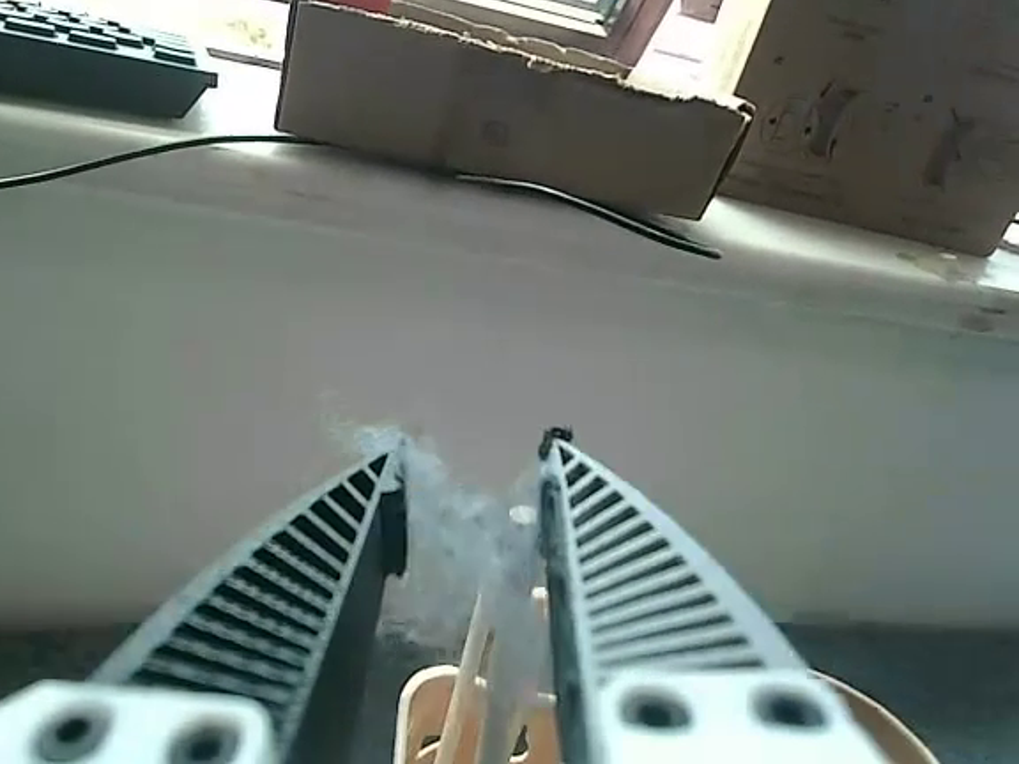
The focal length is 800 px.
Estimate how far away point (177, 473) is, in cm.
38.5
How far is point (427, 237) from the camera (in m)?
0.327
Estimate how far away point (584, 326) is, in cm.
38.9
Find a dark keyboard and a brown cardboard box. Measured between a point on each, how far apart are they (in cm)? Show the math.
Dark keyboard: at (29, 48), depth ≈ 27.4 cm
Brown cardboard box: at (508, 110), depth ≈ 30.9 cm
Gap in the image plane ≈ 16.7 cm
Depth gap = 30.9 - 27.4 = 3.5 cm
Distance = sqrt(gap in the image plane^2 + depth gap^2) = sqrt(16.7^2 + 3.5^2) = 17.1 cm
